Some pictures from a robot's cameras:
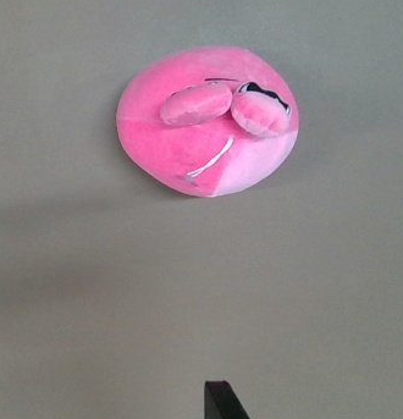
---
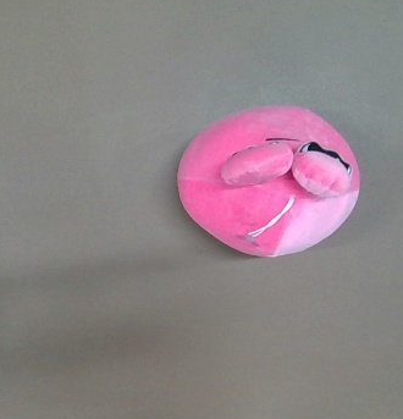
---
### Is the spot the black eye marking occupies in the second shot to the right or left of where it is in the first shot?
right

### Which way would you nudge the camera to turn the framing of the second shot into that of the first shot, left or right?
right

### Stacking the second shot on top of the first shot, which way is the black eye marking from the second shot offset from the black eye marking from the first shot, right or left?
right

